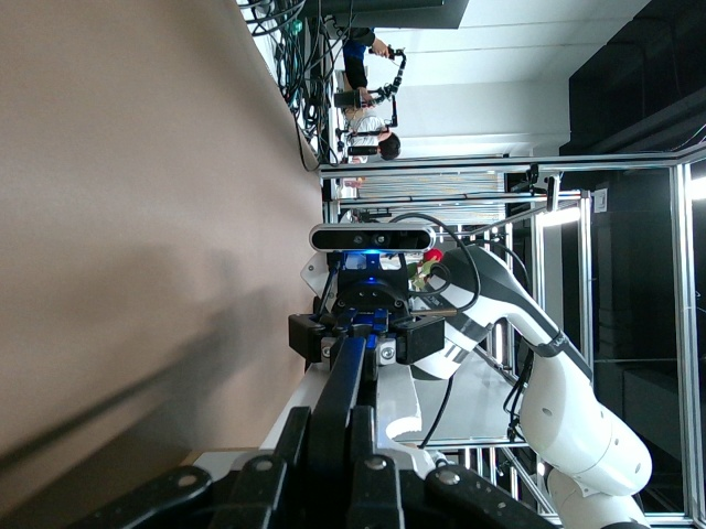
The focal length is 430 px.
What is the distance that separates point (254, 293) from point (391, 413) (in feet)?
1.417

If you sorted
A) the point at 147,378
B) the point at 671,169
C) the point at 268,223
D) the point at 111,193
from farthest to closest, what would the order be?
the point at 671,169, the point at 268,223, the point at 147,378, the point at 111,193

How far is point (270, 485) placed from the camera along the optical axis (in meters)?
0.107

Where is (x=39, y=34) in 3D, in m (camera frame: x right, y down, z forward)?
(-0.171, -0.126, 0.229)

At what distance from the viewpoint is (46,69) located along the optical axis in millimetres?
233

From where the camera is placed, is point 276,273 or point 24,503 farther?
point 276,273

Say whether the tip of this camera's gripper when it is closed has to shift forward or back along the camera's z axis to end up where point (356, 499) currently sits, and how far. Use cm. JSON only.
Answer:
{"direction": "back", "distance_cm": 6.9}

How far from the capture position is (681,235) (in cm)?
135.8

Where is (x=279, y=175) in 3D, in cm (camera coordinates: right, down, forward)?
(-14.5, -17.6, 80.7)

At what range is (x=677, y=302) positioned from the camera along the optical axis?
135.8 cm

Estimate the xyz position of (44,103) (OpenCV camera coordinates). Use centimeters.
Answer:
(-16.9, -9.0, 23.0)

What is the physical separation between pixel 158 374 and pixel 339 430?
26.1cm

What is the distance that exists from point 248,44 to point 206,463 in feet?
1.821

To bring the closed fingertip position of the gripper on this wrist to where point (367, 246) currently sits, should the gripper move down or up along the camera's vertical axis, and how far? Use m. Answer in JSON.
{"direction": "up", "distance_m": 0.081}

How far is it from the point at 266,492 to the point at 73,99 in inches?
10.30

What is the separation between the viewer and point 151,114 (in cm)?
34.3

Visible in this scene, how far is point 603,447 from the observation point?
0.571 meters

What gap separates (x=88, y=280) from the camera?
263mm

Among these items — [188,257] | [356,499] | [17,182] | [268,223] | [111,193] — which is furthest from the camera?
[268,223]

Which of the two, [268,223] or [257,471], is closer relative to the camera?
[257,471]

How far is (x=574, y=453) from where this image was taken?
1.877ft

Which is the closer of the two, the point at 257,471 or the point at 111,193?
the point at 257,471

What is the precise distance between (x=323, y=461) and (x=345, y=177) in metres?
1.309

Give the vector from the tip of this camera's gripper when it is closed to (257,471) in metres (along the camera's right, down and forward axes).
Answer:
(-0.016, -0.008, -0.050)

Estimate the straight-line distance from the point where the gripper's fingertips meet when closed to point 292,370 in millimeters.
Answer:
732

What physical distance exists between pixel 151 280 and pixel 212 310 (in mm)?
129

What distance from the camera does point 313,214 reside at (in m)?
1.234
